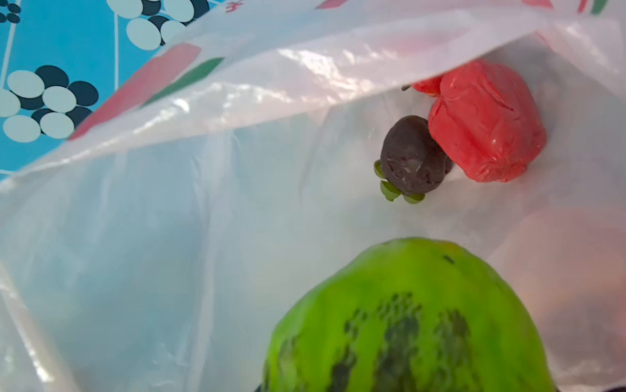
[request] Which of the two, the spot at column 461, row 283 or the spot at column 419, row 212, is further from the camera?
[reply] I'd go with the spot at column 419, row 212.
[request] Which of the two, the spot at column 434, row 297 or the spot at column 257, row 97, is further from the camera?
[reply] I'd go with the spot at column 257, row 97.
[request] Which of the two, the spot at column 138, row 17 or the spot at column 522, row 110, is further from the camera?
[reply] I'd go with the spot at column 138, row 17.
